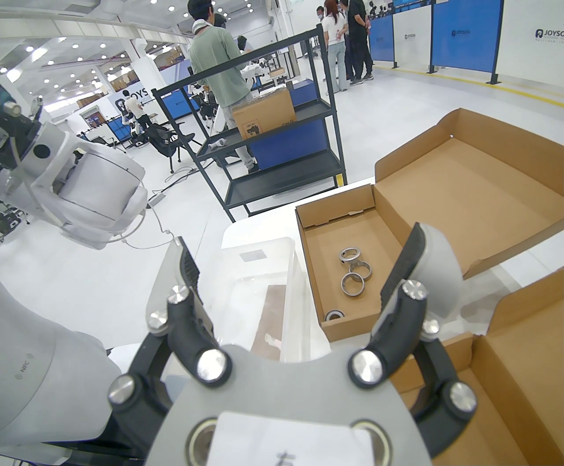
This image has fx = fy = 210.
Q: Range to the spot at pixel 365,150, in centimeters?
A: The spot at pixel 365,150 sits about 225.6 centimeters away.
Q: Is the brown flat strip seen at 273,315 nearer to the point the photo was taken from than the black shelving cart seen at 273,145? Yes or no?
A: yes
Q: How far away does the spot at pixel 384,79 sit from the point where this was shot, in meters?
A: It's roughly 4.208 meters from the lens.
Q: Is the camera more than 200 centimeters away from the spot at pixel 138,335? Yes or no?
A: no
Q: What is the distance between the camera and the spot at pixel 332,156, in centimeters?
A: About 151.8 centimeters from the camera.
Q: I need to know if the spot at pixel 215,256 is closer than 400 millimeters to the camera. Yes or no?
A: no
